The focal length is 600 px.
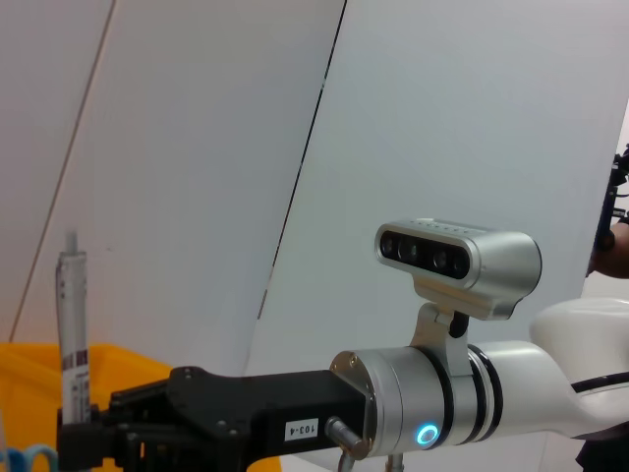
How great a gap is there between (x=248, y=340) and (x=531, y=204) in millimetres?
417

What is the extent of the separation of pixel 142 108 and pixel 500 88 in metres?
0.47

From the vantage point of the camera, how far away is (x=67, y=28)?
18.07 inches

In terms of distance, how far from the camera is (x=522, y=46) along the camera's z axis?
0.78m

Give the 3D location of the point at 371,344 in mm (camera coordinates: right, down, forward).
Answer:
(84, 141, 797)

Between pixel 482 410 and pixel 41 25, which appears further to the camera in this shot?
pixel 41 25

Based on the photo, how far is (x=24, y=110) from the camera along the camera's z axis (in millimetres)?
444

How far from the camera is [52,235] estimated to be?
49.4 cm

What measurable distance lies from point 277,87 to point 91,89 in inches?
11.69

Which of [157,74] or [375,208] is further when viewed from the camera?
[375,208]

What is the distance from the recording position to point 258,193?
76.8 centimetres

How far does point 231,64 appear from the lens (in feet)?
2.14

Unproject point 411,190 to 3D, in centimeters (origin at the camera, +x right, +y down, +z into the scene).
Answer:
(13.9, -6.5, 80.2)

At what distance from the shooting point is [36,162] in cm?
46.4

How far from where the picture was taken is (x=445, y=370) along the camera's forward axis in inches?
12.75

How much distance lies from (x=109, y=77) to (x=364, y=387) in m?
0.35

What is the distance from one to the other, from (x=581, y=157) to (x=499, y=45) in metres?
0.18

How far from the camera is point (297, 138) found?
0.82 meters

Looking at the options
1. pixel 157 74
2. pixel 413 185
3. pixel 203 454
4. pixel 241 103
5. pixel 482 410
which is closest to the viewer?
pixel 203 454

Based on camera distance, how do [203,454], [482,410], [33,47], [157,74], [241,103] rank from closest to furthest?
1. [203,454]
2. [482,410]
3. [33,47]
4. [157,74]
5. [241,103]

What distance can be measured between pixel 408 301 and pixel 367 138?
23.1 centimetres

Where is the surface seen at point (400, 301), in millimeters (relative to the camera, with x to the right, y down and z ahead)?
(123, 83, 791)

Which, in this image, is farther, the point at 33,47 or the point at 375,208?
the point at 375,208
